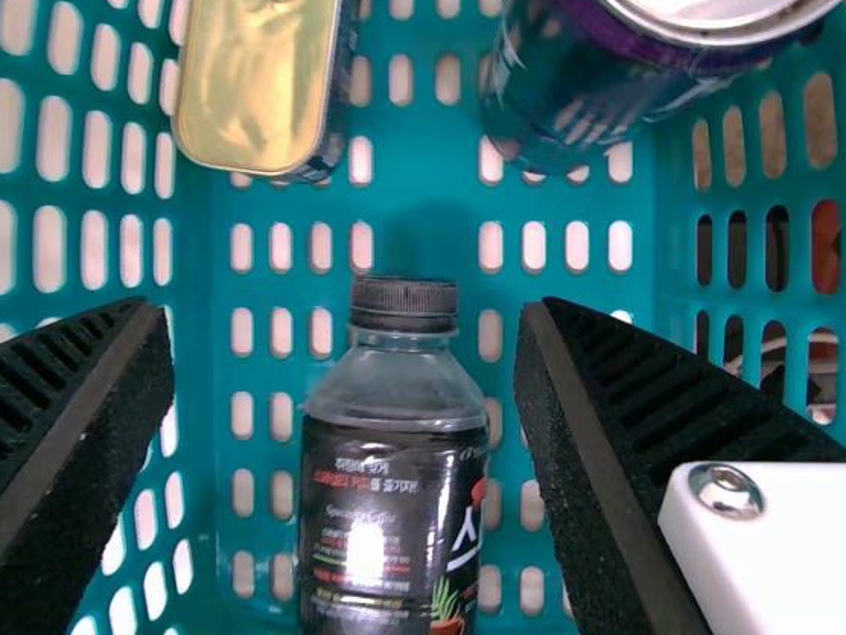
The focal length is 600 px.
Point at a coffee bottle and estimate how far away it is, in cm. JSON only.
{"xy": [390, 513], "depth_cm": 18.8}
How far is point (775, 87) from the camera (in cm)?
17.3
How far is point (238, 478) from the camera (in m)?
0.27
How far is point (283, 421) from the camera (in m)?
0.26
